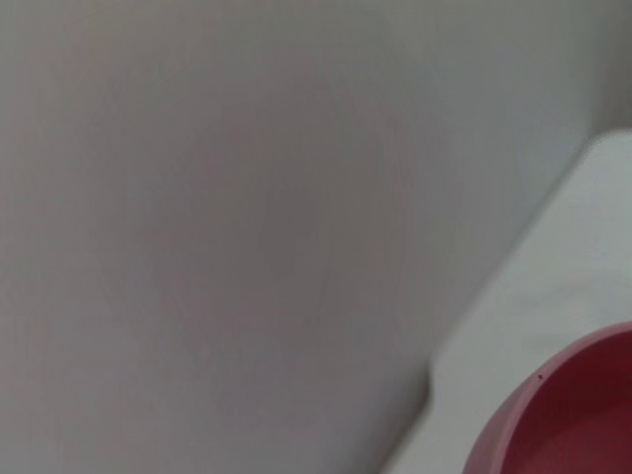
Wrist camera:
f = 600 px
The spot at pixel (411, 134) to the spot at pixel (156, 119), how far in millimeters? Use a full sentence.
Between the spot at pixel (411, 134) and the spot at pixel (156, 119), the distance is 211 millimetres.
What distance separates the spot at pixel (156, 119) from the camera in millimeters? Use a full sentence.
Looking through the camera, the spot at pixel (156, 119) is about 314 millimetres away.
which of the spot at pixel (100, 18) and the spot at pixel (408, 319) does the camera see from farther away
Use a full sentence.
Of the pair the spot at pixel (100, 18) and the spot at pixel (408, 319), the one farther out is the spot at pixel (408, 319).
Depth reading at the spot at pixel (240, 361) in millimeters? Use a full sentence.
From the viewpoint of this photo, the spot at pixel (240, 361) is 377 millimetres away.
